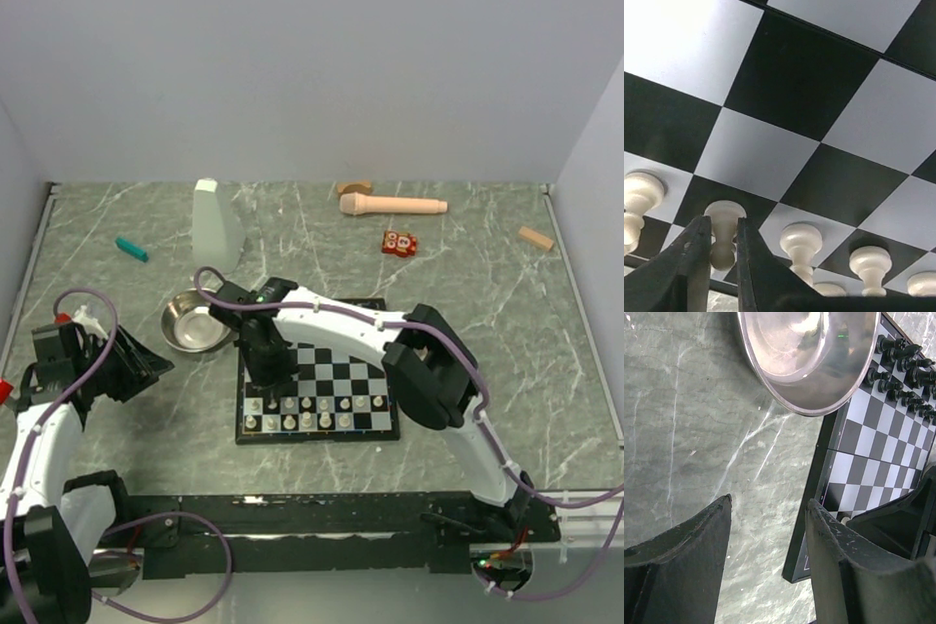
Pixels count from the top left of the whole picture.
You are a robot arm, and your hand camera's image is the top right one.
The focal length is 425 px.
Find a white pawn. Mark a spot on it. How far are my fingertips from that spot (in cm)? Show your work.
Where the fingertips would meet: at (722, 223), depth: about 14.9 cm
White pawn: at (724, 213), depth: about 15.1 cm
Ahead = object depth - fingertip depth = 15.1 - 14.9 = 0.2 cm
Right of the fingertips: about 0.0 cm
Down from the fingertips: about -0.3 cm
Total distance = sqrt(ahead^2 + right^2 + down^2) = sqrt(0.2^2 + 0.0^2 + (-0.3)^2) = 0.4 cm
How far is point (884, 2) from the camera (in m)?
0.096
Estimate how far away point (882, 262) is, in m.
0.161
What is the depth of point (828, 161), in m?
0.134
